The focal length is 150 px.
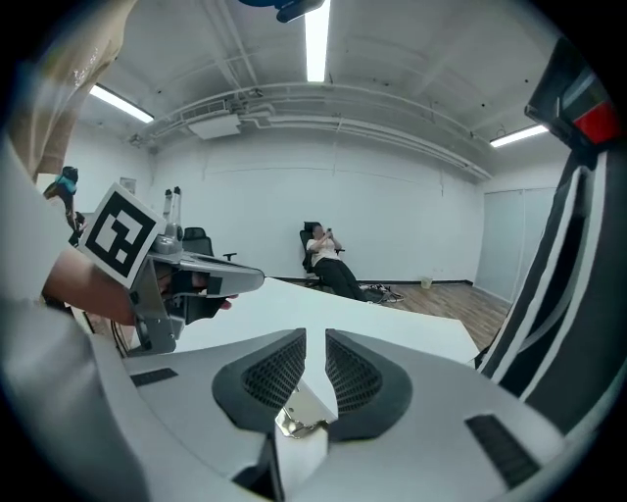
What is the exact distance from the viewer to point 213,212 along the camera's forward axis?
2538 mm

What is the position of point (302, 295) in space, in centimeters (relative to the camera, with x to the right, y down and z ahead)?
(-4.6, 18.0, 63.2)

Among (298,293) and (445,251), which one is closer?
(298,293)

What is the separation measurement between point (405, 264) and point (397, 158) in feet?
7.156

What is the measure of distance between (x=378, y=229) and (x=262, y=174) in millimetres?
2423

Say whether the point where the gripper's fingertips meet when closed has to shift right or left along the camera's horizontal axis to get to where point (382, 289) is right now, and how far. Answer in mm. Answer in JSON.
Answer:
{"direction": "right", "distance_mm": 1188}

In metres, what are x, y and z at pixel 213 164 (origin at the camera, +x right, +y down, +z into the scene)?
(-2.000, -1.816, 2.358)

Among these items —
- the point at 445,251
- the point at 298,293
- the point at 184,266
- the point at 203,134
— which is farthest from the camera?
the point at 445,251

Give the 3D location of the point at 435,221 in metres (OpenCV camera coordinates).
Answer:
(2.659, -0.726, 2.617)

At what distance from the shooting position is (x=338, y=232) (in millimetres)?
2665

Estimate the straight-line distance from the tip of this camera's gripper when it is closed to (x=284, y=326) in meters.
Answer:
0.373

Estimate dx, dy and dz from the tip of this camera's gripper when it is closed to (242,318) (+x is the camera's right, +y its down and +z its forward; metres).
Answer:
(-0.231, 0.163, 0.345)

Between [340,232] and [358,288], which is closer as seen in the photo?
[358,288]

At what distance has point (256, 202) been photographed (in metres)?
2.532

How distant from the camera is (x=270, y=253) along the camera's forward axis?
2.716 metres

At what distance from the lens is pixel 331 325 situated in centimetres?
44.5

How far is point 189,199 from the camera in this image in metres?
2.467

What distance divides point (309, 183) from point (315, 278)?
175.4 cm

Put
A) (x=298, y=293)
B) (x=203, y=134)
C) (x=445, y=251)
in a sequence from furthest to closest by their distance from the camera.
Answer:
(x=445, y=251)
(x=203, y=134)
(x=298, y=293)

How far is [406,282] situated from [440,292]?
2.545 ft

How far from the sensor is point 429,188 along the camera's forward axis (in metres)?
2.507

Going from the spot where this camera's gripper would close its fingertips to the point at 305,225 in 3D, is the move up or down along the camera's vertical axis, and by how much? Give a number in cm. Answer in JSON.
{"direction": "up", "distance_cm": 55.5}

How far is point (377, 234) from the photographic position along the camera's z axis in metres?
2.678

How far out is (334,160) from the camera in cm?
242.6

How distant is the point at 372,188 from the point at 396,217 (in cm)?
72.2

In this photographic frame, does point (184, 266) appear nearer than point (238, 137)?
Yes

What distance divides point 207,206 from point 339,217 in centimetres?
261.6
